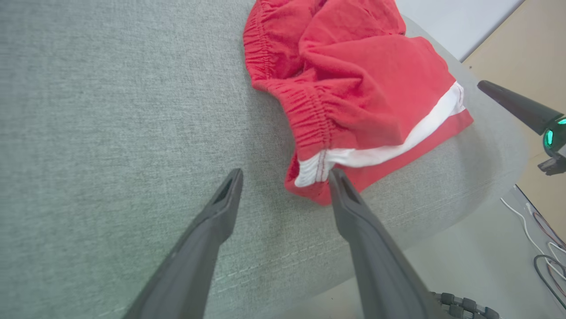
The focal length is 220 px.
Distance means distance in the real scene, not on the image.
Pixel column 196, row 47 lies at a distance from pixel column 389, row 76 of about 14.4 cm.
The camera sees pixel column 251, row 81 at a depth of 15.6 cm.
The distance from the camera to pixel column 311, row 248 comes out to 13.8 cm.
